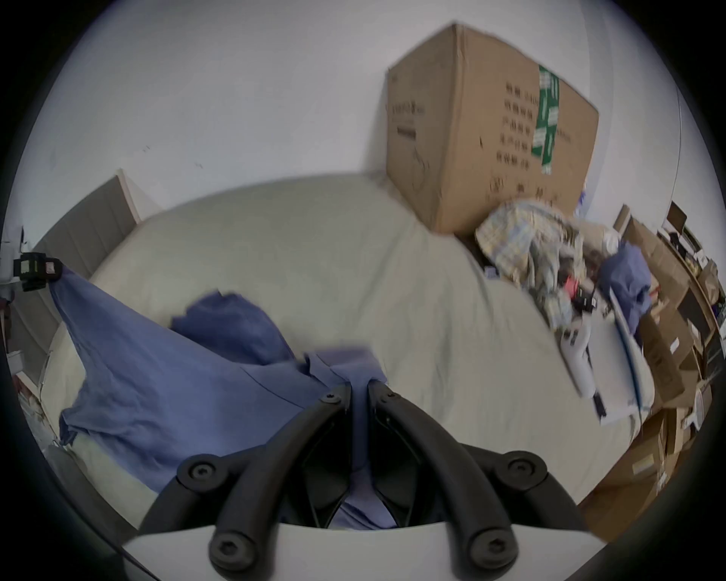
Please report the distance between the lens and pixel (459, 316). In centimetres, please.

approx. 31.3 centimetres

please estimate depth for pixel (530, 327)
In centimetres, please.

approx. 28.2 centimetres

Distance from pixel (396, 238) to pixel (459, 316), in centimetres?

approx. 24.8 centimetres

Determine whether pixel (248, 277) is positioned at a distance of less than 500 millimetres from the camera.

yes

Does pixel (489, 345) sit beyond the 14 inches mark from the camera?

no

